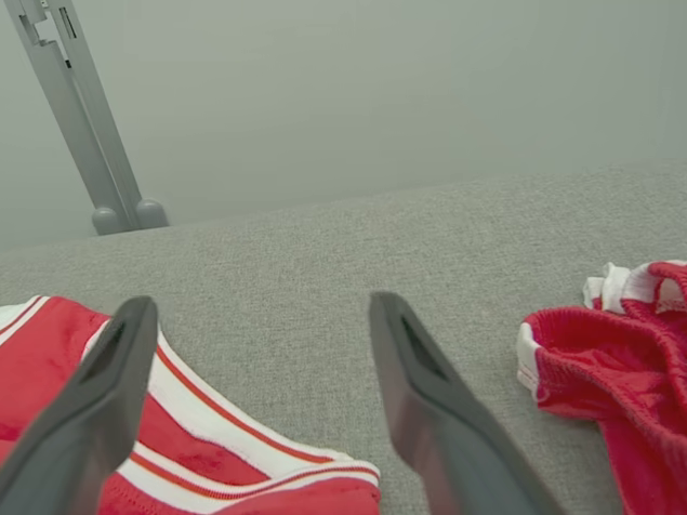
How much distance separates the camera from the spot at pixel (256, 412) in centimeters? Roughly is fine. Tell me briefly.
24 cm or so.
In this image, is the spot at pixel (448, 463) over 10 cm away from the camera? True or false?
false
Farther one, the spot at pixel (317, 426) or the spot at pixel (636, 51)? Answer in a sentence.
The spot at pixel (636, 51) is deeper.
Distance of the spot at pixel (659, 343) from the lens in centimeters? Roughly is fine. Tell me briefly.
About 21 cm.
Estimate the distance between the camera and the spot at pixel (570, 378). Use centimeters. Roughly is fine. Answer in a sentence.
It's 21 cm away.
Quick one: depth of the spot at pixel (242, 452) in centimeters? Roughly is fine. Tell me briefly.
Somewhere near 22 cm.
dist the spot at pixel (242, 452) to the spot at pixel (256, 412) in centimeters? Roughly is fine. Tell me briefly.
Somewhere around 3 cm.
